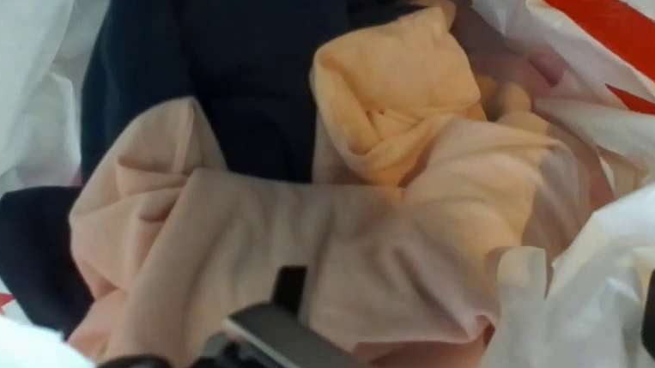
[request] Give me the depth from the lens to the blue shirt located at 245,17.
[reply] It's roughly 9.2 in from the lens.
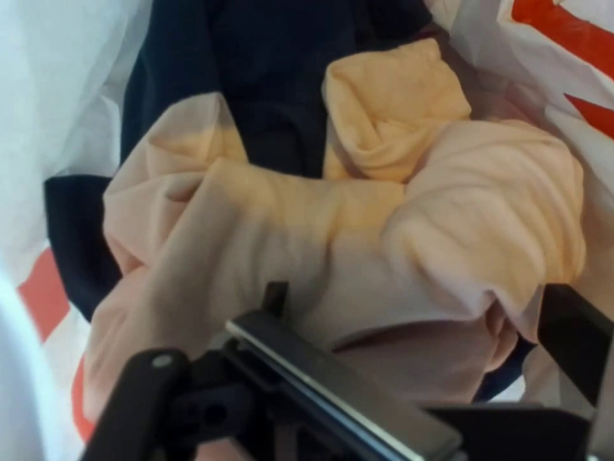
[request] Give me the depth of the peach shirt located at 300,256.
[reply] It's roughly 6.4 in from the lens.
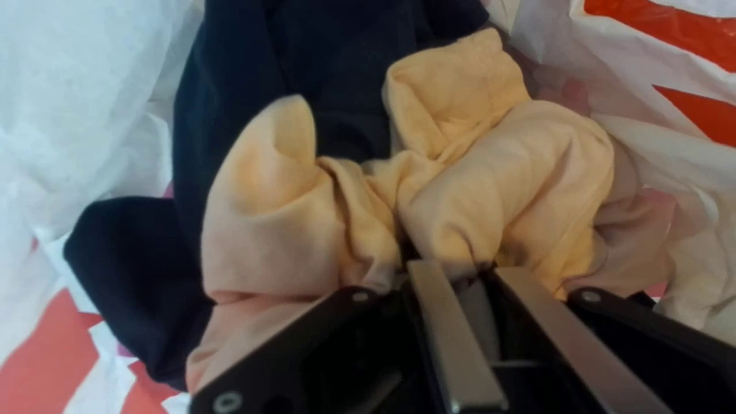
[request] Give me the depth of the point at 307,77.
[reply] It's roughly 6.5 in from the lens.
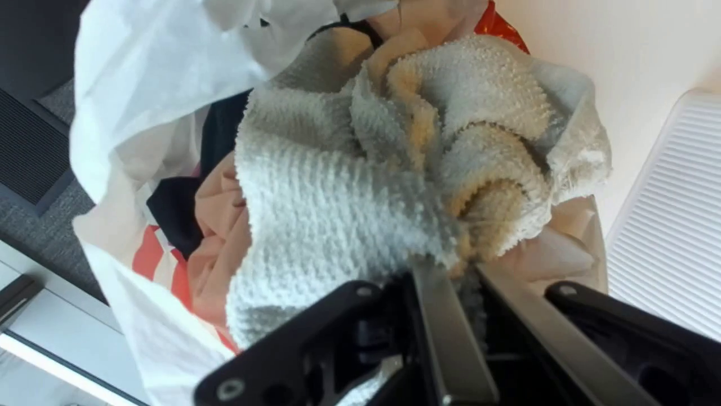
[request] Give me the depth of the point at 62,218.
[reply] It's roughly 43.3 in from the lens.
